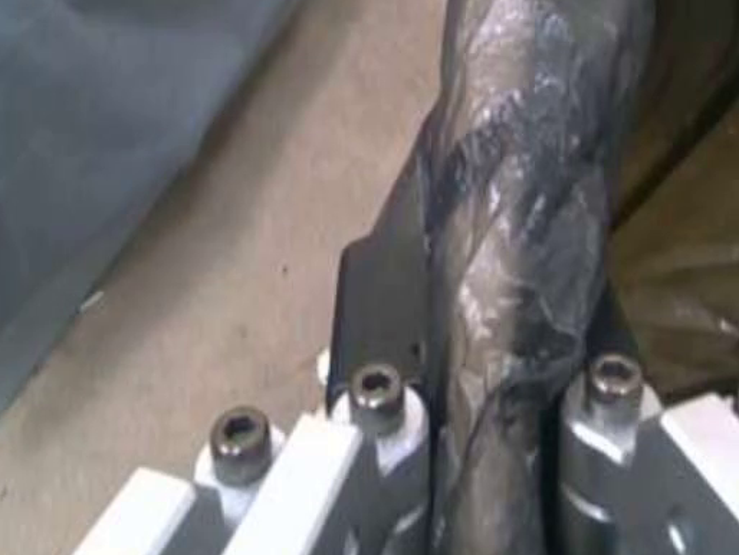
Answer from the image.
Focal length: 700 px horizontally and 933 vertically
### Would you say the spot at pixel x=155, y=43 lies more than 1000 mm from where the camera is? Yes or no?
No

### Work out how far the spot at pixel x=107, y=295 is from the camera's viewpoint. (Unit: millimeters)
674 mm

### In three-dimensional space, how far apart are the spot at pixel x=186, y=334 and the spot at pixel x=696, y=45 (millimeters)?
533 mm

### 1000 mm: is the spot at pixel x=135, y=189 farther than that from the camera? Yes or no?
No

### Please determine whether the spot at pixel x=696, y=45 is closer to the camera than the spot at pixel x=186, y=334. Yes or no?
Yes

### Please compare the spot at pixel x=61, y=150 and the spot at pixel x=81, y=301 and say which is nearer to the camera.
The spot at pixel x=61, y=150

